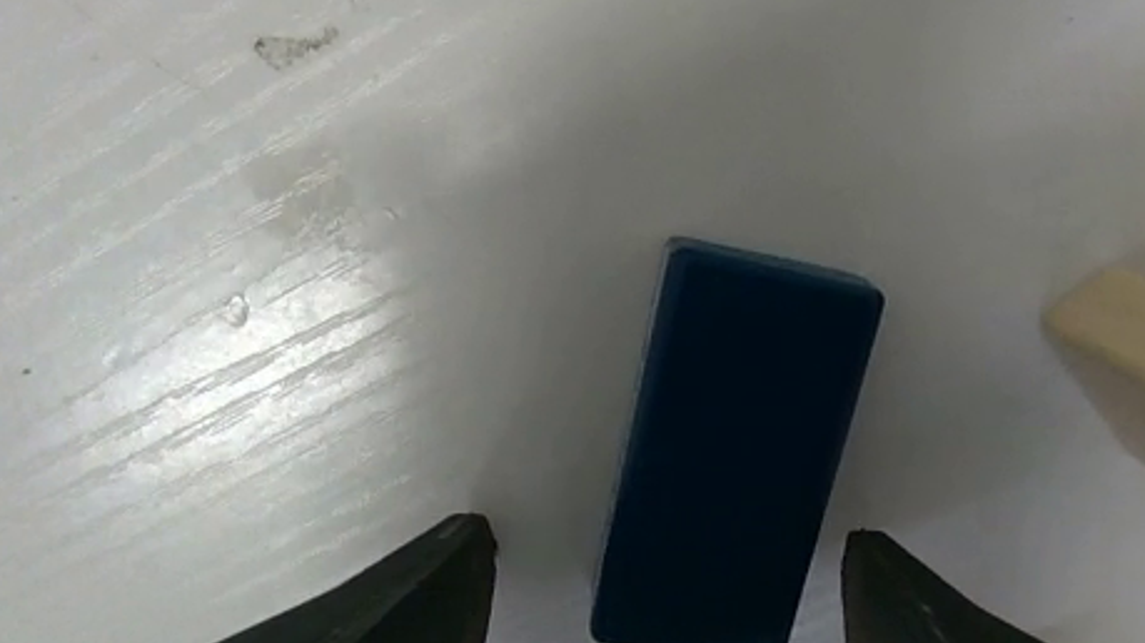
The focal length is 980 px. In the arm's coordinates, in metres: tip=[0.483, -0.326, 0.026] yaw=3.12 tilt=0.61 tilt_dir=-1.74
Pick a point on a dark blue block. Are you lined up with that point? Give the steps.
Dark blue block: pixel (759, 345)
Going straight down, the gripper lands at: (661, 544)
Error right in the image ≈ 0.013 m
Error up in the image ≈ 0.032 m
Image right, in the arm's axes = (cos(yaw), sin(yaw)) = (cos(3.12), sin(3.12)) = (-1.000, 0.022)
Image up, in the arm's axes = (-sin(yaw), cos(yaw)) = (-0.022, -1.000)
Move = error right × image right + error up × image up = 0.013 × (-1.000, 0.022) + 0.032 × (-0.022, -1.000) = (-0.014, -0.032) m
Goal = tip + move = (0.483, -0.326) + (-0.014, -0.032) = (0.469, -0.358) m
Length of the move = √((-0.014)² + (-0.032)²) = 0.035 m
Lined up (within 0.02 m)? 0.035 ≥ 0.02, so no
